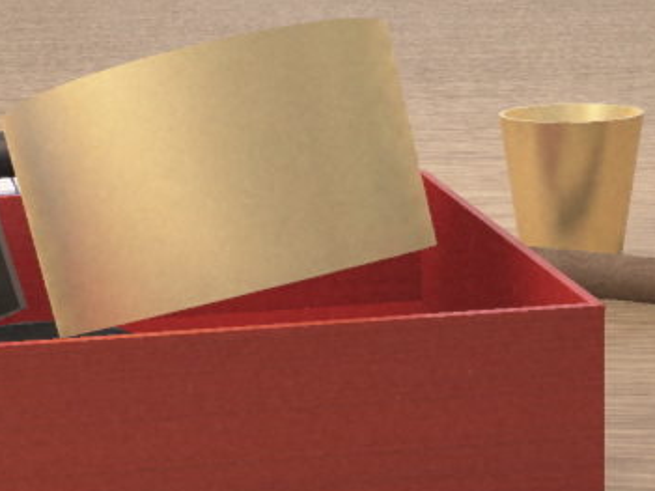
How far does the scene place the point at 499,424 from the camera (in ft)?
1.80

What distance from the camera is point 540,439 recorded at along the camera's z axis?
55.2 cm

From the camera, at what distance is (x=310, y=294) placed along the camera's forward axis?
83.6 cm

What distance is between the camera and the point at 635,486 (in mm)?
579

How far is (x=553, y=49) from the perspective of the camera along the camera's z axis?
7.461ft

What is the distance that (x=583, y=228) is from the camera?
90.8cm

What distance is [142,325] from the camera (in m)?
0.81

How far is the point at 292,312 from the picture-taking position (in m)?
0.83

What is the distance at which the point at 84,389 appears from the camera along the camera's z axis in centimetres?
52.4
